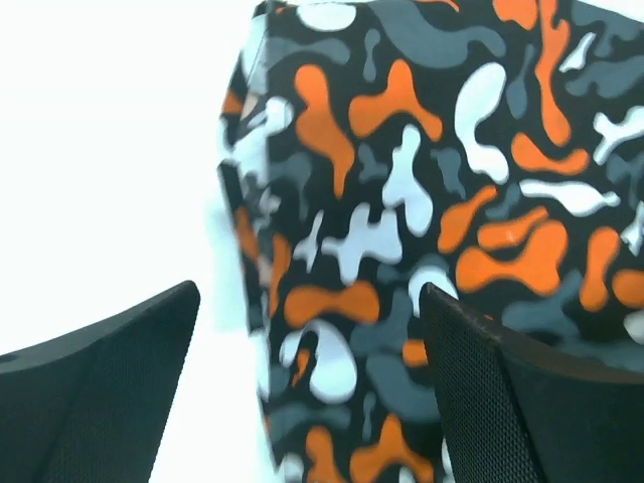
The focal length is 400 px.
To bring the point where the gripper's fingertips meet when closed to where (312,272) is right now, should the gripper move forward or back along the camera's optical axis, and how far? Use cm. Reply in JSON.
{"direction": "forward", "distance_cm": 7.7}

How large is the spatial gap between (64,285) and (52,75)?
11.6 centimetres

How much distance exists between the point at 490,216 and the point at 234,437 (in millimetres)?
209

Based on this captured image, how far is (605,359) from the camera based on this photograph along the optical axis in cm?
24.4

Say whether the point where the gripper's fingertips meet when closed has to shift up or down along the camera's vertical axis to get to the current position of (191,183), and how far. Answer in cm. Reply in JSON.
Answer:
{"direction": "up", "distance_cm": 5.2}

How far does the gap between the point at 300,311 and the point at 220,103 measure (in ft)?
0.42

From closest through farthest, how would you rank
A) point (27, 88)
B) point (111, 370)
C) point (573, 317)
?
point (111, 370), point (27, 88), point (573, 317)

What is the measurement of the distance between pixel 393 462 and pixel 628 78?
0.27 m

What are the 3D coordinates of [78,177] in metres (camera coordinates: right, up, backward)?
(-0.137, 0.038, -0.220)

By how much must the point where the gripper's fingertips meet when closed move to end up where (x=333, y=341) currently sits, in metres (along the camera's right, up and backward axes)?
(0.013, -0.042, -0.090)

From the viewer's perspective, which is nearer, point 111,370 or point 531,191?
point 111,370

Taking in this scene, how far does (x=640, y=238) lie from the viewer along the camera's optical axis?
0.24 metres

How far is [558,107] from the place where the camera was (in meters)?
0.23

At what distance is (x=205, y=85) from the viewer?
0.23 meters

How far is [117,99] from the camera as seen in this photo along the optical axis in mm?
219

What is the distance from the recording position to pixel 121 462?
9.4 cm

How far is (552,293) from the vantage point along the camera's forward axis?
24.4 cm

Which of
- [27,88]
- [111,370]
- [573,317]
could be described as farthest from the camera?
[573,317]

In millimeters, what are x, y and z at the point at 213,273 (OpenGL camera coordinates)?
(-65, -17, -237)

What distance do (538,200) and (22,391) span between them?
25.3cm

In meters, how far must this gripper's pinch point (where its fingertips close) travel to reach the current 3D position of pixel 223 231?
0.10

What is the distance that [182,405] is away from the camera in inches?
9.51

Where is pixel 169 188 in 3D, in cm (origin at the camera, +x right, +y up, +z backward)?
(-8.8, 3.3, -22.8)

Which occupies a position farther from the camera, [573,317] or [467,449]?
[573,317]

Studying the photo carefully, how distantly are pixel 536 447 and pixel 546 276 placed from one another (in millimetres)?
203

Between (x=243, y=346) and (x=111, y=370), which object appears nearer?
(x=111, y=370)

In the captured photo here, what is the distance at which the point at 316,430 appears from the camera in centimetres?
24.3
